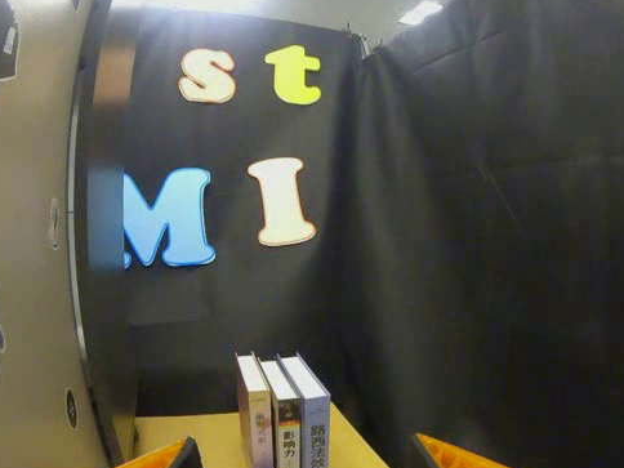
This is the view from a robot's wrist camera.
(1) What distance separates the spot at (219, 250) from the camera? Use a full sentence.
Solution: In camera coordinates, the spot at (219, 250) has a depth of 103.8 cm.
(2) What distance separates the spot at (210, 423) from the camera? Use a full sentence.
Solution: In camera coordinates, the spot at (210, 423) has a depth of 76.1 cm.
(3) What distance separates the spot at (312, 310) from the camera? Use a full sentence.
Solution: In camera coordinates, the spot at (312, 310) has a depth of 107.9 cm.
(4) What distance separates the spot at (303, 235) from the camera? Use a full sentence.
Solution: In camera coordinates, the spot at (303, 235) has a depth of 111.1 cm.
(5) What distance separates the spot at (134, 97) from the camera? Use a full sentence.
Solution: In camera coordinates, the spot at (134, 97) has a depth of 103.1 cm.
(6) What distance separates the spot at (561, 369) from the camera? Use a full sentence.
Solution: In camera coordinates, the spot at (561, 369) has a depth of 63.9 cm.
